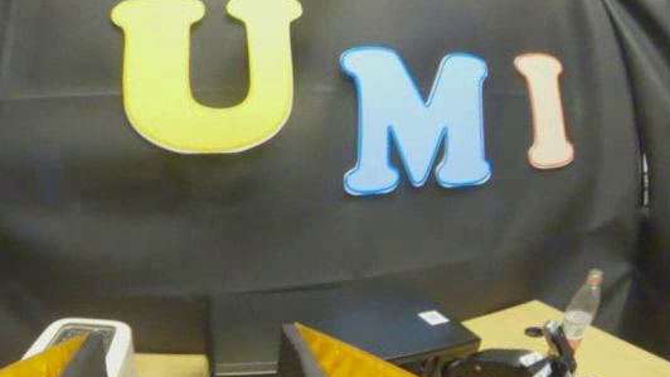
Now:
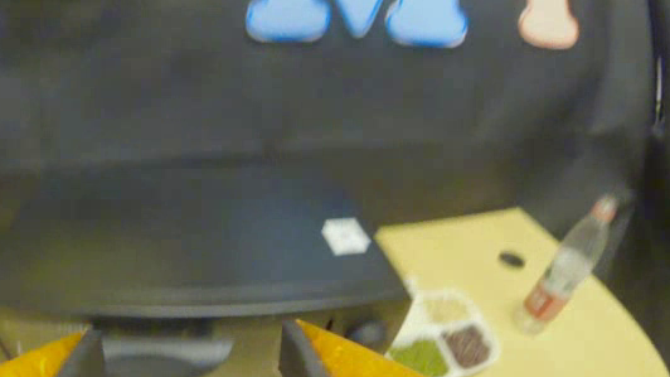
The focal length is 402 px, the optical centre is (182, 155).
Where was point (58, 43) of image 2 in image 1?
[210, 196]
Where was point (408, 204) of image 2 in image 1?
[456, 307]
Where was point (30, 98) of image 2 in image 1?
[181, 238]
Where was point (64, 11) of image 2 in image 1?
[217, 171]
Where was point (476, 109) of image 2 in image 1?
[500, 228]
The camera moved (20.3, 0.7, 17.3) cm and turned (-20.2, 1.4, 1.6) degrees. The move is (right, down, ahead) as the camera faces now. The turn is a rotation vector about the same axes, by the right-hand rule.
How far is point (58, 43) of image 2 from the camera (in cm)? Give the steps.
Same point in image 1: (210, 196)
Lens distortion: too large to triangulate
Estimated depth: about 52.2 cm
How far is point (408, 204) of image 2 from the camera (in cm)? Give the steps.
Same point in image 1: (456, 307)
Lens distortion: too large to triangulate
Estimated depth: about 66.3 cm
